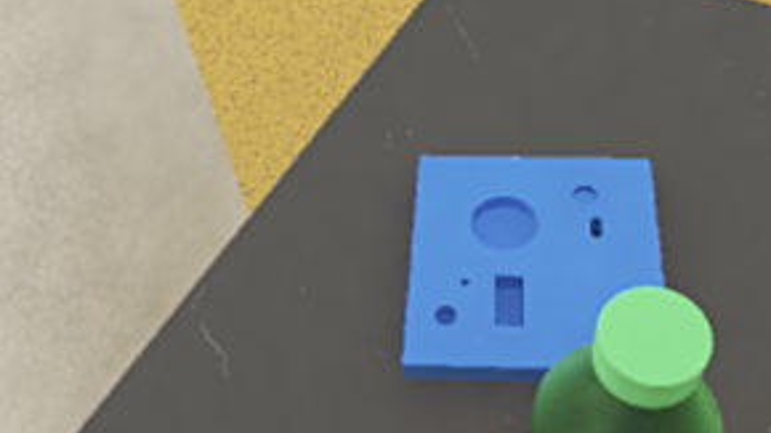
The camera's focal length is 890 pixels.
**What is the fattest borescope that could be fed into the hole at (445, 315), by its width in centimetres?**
~1 centimetre

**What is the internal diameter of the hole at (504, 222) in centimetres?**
~4 centimetres

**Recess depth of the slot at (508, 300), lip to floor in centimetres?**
~1 centimetre

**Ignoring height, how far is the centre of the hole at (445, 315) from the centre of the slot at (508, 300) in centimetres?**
~3 centimetres

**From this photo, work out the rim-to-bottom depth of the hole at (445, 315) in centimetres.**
~1 centimetre

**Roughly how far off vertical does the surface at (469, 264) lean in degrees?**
~90 degrees

